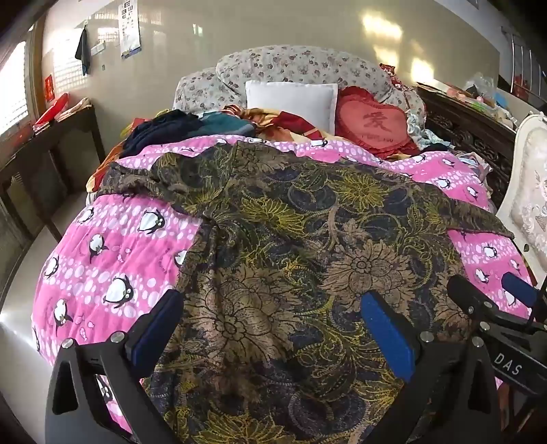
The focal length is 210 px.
Q: Estimate depth: pixel (x=446, y=263).
A: Around 10.0 in
Q: Estimate depth: pixel (x=398, y=295).
A: Around 9.2 in
Q: Estimate depth: pixel (x=375, y=356).
A: Around 7.1 in
Q: Estimate depth: pixel (x=335, y=251).
A: Around 11.4 in
